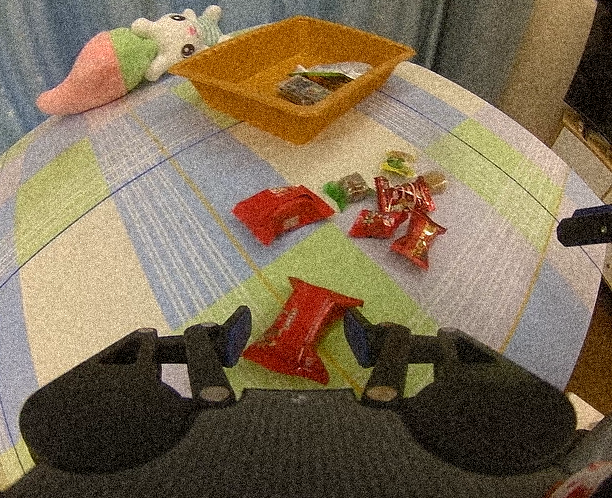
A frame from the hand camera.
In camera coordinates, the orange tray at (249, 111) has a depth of 10.8 inches.
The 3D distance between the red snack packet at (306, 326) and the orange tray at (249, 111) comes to 8.9 inches.
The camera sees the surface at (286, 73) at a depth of 14.7 inches.
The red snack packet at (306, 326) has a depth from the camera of 6.0 inches.
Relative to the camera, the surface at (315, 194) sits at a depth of 9.8 inches.
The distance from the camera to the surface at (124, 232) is 9.0 inches.
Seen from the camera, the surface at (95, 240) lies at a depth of 8.8 inches.
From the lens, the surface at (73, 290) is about 7.6 inches away.
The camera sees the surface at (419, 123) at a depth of 12.4 inches.
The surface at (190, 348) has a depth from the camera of 3.2 inches.
